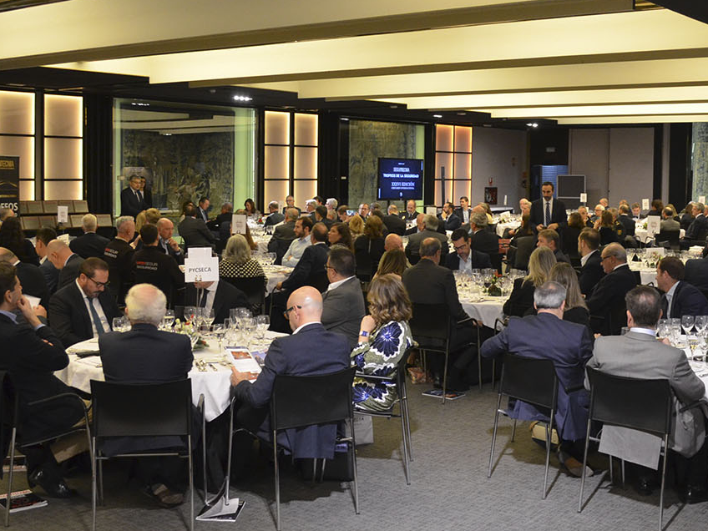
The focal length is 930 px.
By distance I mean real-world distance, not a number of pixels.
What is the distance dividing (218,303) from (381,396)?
7.24ft

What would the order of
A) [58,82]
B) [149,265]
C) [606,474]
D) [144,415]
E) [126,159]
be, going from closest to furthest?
[144,415] → [606,474] → [149,265] → [58,82] → [126,159]

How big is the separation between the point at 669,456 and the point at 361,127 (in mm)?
16392

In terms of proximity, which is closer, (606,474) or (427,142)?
(606,474)

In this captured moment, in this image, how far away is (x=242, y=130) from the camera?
18338mm

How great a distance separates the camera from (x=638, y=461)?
16.8ft

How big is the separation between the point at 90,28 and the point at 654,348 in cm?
709

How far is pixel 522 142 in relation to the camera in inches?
1058

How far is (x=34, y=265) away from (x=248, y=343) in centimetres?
249

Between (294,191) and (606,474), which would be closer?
(606,474)

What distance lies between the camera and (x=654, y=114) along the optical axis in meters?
19.9

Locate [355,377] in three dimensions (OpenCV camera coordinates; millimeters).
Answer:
(11, 672, 5674)

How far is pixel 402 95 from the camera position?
1489cm

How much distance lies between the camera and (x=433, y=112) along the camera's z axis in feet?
65.2

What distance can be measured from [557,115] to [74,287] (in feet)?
53.3

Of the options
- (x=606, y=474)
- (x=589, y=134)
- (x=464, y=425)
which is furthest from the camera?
(x=589, y=134)

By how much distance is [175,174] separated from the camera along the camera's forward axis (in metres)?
17.3

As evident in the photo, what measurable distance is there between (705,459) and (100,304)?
156 inches

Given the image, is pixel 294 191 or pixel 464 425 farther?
pixel 294 191

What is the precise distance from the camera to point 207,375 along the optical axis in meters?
5.23

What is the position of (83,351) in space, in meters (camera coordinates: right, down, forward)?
(-1.62, 0.51, 5.72)

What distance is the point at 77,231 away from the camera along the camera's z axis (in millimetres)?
14963

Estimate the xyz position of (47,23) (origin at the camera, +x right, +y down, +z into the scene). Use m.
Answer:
(-3.38, -2.67, 10.33)
